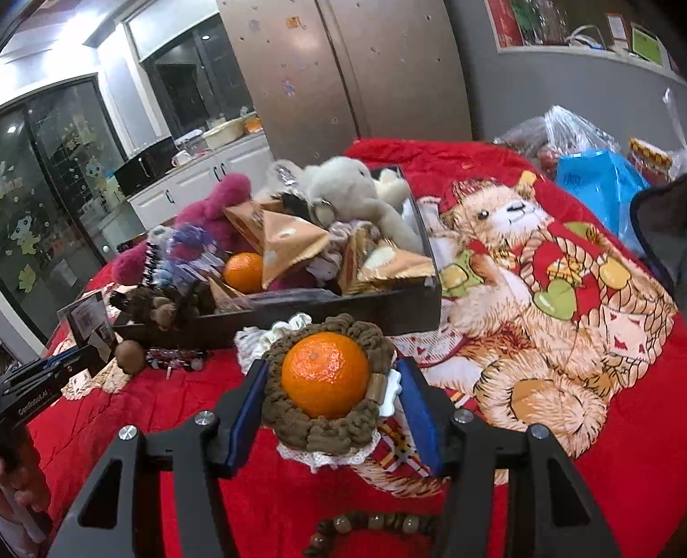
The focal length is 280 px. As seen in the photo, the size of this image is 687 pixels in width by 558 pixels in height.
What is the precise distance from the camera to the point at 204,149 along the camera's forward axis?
1.564m

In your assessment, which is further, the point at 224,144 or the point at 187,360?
the point at 224,144

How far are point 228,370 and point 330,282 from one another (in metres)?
0.102

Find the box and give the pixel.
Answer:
[341,307]

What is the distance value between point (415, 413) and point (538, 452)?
47 millimetres

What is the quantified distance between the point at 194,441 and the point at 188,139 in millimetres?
2178

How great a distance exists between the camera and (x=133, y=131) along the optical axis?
1.542m

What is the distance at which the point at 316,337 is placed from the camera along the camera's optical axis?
0.370ft

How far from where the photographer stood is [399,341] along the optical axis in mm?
170

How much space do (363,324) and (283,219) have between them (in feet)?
0.330

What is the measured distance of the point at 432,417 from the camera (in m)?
0.074

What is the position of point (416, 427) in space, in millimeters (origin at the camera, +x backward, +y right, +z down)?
(-82, 26, 51)

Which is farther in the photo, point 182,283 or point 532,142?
point 532,142

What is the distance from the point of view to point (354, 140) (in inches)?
41.93

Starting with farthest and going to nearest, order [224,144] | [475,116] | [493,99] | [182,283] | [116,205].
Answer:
[116,205], [224,144], [475,116], [493,99], [182,283]

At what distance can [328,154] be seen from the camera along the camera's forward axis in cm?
111.4

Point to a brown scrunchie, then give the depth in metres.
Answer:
[328, 433], 0.089 metres

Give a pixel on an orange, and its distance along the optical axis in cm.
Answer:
[324,374], 9.9 cm

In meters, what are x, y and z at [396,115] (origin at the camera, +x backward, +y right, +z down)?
(-0.983, 0.223, -0.679)

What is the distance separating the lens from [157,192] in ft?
5.141
